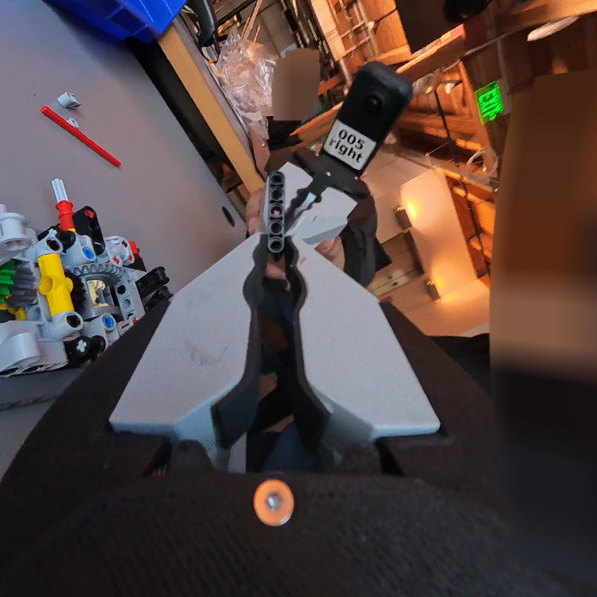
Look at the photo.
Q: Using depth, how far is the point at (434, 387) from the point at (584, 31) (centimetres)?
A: 427.1 centimetres
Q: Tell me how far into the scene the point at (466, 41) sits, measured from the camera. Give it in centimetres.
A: 326.1 centimetres
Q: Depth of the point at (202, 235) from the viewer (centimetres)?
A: 35.9 centimetres
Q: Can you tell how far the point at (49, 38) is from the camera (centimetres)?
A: 23.6 centimetres
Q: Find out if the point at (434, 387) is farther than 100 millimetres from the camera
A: no
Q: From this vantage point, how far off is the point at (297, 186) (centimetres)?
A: 22.4 centimetres
